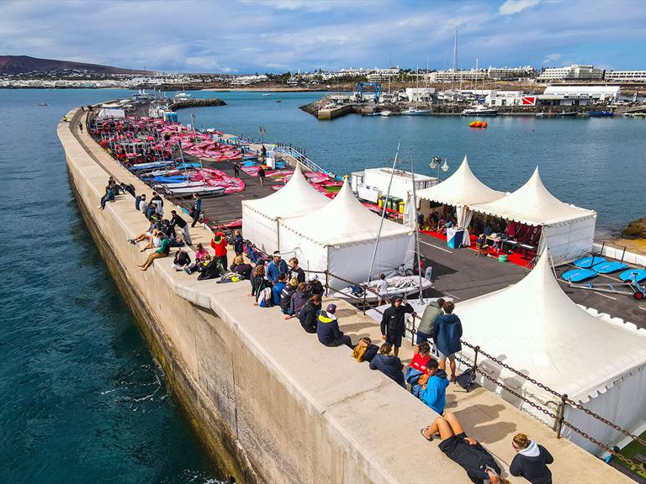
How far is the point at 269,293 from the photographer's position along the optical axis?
12.2m

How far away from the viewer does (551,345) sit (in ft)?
34.4

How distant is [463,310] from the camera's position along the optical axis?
12569mm

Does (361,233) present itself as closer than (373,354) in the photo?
No

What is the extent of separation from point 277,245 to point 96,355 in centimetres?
881

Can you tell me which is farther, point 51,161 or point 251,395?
point 51,161

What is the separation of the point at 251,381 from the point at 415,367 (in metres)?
4.00

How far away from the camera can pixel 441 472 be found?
6.71 meters

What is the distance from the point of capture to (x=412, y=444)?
7.26m

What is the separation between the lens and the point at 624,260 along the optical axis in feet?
73.5

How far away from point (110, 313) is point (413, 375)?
1881 centimetres

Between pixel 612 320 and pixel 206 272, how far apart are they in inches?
471

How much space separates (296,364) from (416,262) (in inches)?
492

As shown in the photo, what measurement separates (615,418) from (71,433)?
15.4 m

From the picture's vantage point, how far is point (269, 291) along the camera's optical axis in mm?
12229

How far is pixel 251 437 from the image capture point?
451 inches

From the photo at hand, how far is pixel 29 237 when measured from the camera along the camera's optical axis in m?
34.3

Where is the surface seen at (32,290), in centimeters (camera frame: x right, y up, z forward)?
(-1582, -263, 2528)

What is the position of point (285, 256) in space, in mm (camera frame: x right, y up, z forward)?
(-1603, -630, 19900)

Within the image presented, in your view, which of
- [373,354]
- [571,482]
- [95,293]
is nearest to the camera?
[571,482]

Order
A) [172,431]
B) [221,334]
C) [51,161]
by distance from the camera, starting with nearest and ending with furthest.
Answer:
[221,334]
[172,431]
[51,161]

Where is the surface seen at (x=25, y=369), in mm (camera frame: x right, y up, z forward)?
(-11695, -5011, 18269)

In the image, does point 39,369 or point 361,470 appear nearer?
point 361,470
